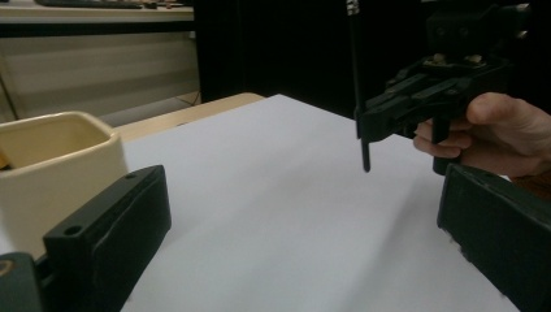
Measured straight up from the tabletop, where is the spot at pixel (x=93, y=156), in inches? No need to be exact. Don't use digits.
Four inches.
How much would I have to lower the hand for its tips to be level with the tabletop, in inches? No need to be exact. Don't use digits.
Six inches.
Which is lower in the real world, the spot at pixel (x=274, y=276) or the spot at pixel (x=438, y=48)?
The spot at pixel (x=274, y=276).
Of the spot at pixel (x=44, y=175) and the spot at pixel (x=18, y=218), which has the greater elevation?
The spot at pixel (x=44, y=175).
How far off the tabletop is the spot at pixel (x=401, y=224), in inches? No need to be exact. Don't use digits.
Zero inches.
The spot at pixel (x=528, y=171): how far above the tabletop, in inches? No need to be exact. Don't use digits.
Four inches.
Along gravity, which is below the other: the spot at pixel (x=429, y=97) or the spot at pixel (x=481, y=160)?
The spot at pixel (x=481, y=160).
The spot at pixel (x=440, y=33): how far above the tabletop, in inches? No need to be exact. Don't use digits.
Eight inches.
